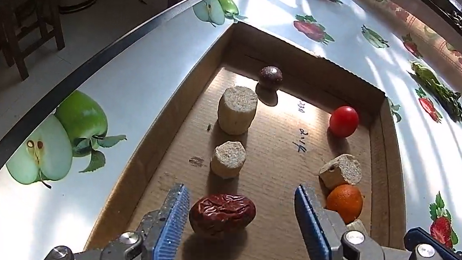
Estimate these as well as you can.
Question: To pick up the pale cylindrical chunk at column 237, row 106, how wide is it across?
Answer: Roughly 29 millimetres.

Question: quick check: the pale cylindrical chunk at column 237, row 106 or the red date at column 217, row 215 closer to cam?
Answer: The red date.

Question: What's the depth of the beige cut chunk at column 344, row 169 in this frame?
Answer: Roughly 193 millimetres.

